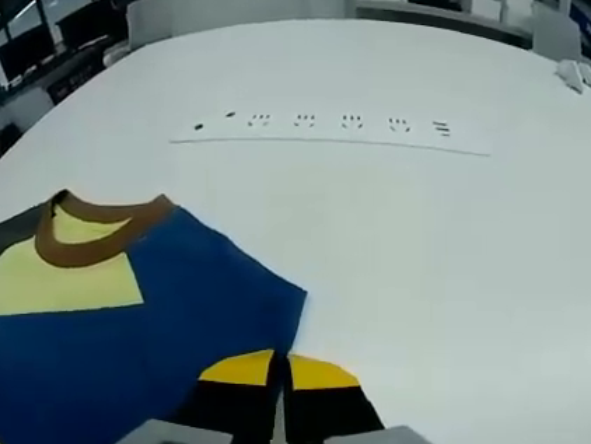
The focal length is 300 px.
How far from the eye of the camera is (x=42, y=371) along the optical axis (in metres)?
0.10

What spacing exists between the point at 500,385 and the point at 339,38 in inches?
22.34

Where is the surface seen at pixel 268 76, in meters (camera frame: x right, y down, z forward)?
(-0.033, -0.190, 0.351)

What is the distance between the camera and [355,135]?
0.23 meters

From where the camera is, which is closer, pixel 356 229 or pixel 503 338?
pixel 503 338

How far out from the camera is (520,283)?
0.13m

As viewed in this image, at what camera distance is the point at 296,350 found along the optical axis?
0.408 feet

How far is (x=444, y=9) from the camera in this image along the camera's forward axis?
1291 mm

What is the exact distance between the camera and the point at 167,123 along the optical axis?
285mm

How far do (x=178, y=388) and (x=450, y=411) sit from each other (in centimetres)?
11.9

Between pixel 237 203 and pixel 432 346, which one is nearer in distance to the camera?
pixel 432 346

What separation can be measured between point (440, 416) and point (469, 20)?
6.633 ft

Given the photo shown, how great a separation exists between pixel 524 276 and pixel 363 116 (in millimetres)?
192

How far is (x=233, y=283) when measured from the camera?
0.15 meters

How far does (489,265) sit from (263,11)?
0.91 m

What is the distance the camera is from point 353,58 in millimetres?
384

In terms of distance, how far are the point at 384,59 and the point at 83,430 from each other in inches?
19.90

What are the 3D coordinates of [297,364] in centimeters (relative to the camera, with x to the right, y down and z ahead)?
(0.1, 5.0, 9.6)

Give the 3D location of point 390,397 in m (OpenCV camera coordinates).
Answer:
(0.041, 0.074, 0.105)

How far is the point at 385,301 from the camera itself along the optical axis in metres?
0.14

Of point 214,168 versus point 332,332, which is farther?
point 214,168

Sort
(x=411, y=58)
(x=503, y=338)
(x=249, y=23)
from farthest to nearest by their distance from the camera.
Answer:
1. (x=249, y=23)
2. (x=411, y=58)
3. (x=503, y=338)

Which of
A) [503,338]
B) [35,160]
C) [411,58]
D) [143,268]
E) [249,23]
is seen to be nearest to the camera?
[503,338]
